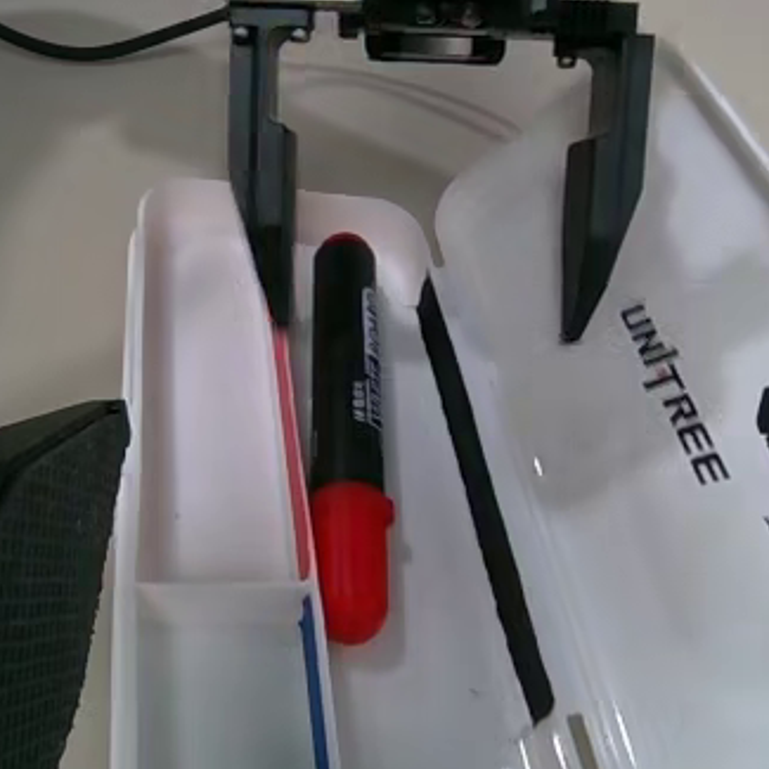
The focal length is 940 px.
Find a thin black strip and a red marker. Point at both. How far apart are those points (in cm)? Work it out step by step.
Thin black strip: pixel (505, 578), depth ≈ 22.1 cm
Red marker: pixel (351, 507), depth ≈ 21.3 cm
Difference in the image plane ≈ 4.0 cm
Depth difference = 22.1 − 21.3 = 0.8 cm
Total distance = √(difference in the image plane² + depth difference²) = √(4.0² + 0.8²) = 4.1 cm
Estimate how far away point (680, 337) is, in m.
0.208
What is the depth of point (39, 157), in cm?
29.1
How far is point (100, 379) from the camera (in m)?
0.230
